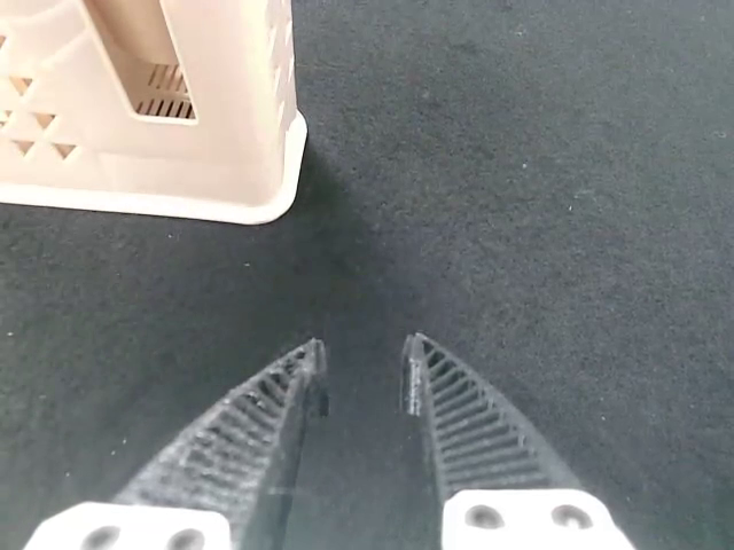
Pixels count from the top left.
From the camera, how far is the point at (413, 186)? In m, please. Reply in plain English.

From the lens, the point at (413, 186) is about 0.229 metres away.

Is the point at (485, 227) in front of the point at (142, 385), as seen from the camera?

nope

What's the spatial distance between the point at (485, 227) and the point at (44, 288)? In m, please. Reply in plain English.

From the point at (485, 227) to the point at (44, 288) it is 0.179 metres.

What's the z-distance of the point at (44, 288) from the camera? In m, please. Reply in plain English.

The depth at the point at (44, 288) is 0.204 metres.

